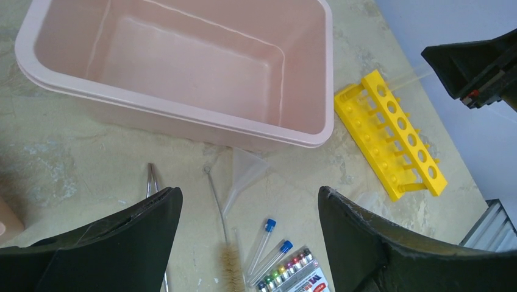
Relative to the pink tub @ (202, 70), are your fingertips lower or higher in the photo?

Lower.

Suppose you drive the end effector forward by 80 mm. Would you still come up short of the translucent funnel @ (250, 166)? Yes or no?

Yes.

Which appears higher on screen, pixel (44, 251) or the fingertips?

The fingertips.

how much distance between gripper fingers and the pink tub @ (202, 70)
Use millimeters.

307 mm.

